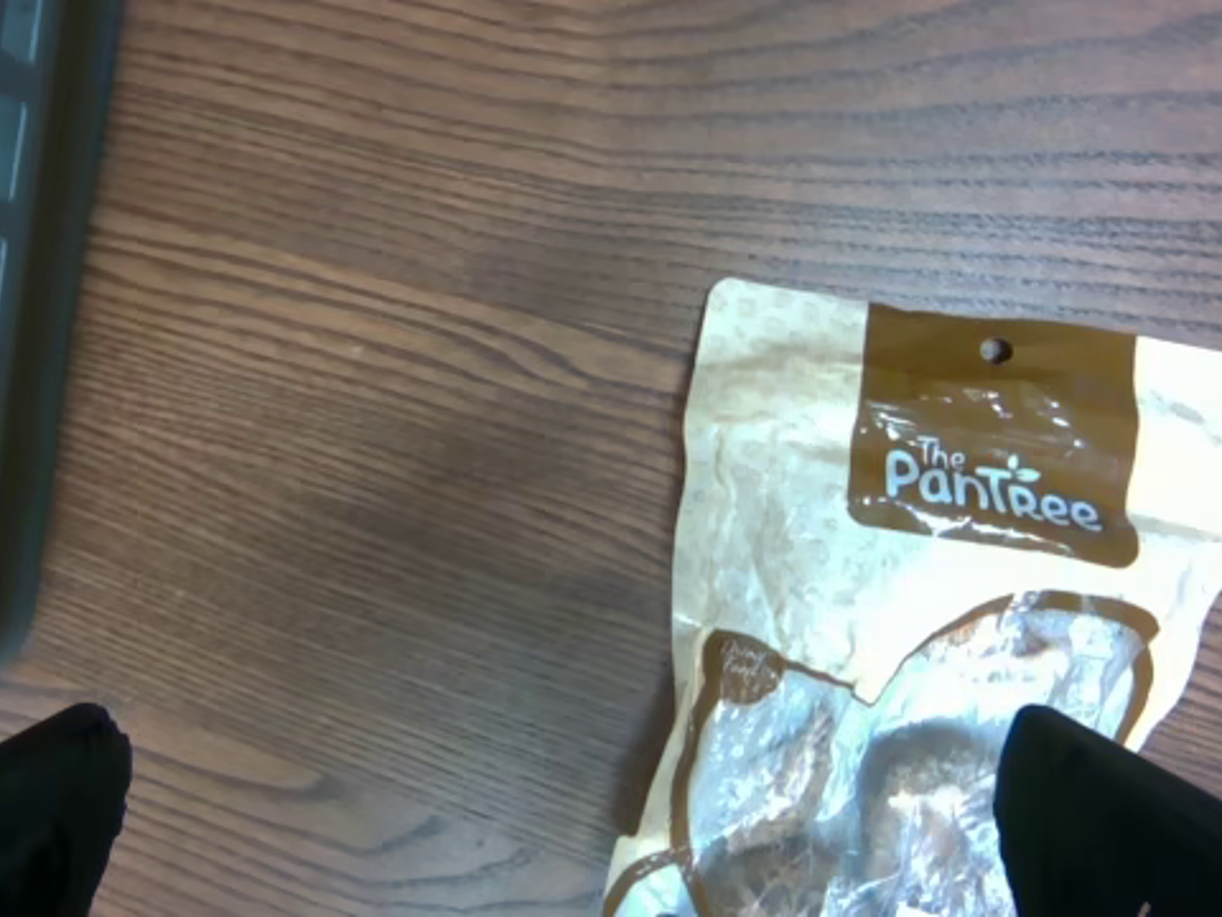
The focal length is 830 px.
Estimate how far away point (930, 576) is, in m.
0.209
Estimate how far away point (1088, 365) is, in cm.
21.9
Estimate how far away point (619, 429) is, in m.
0.247
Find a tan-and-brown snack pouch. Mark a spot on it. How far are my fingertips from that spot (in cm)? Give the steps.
Where the fingertips would meet: at (540, 754), depth ≈ 9.5 cm
Tan-and-brown snack pouch: at (989, 487), depth ≈ 20.9 cm
Forward = object depth - fingertip depth = 20.9 - 9.5 = 11.4 cm
Right of the fingertips ≈ 11.3 cm
Down from the fingertips ≈ -2.7 cm
Straight-line distance = √(forward² + right² + down²) = √(11.4² + 11.3² + (-2.7)²) = 16.3 cm
